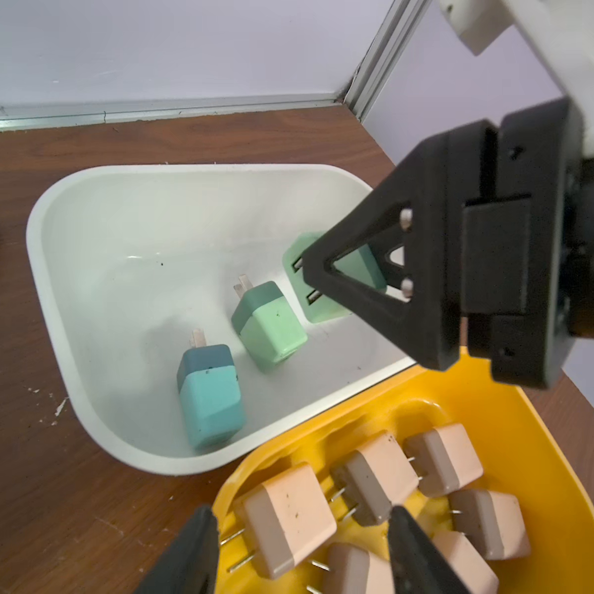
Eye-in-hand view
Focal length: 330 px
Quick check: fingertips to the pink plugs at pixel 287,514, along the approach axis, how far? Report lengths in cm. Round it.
It's 5 centimetres.
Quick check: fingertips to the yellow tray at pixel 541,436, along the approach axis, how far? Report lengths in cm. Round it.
It's 12 centimetres.
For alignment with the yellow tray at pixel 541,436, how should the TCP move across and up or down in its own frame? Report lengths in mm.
You'd move 174 millimetres to the right and 87 millimetres down.
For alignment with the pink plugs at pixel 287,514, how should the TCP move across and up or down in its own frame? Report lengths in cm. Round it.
To line the gripper up with the pink plugs at pixel 287,514 in its own frame, it should move 1 centimetre to the left and 8 centimetres down.
